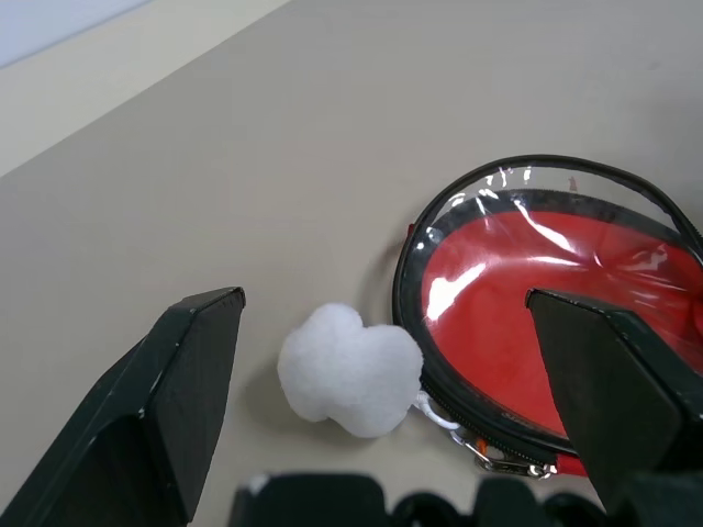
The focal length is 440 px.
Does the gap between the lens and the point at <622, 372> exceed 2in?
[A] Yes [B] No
[A] Yes
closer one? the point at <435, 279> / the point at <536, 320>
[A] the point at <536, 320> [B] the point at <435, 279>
[A] the point at <536, 320>
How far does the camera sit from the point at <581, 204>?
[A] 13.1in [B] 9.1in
[B] 9.1in
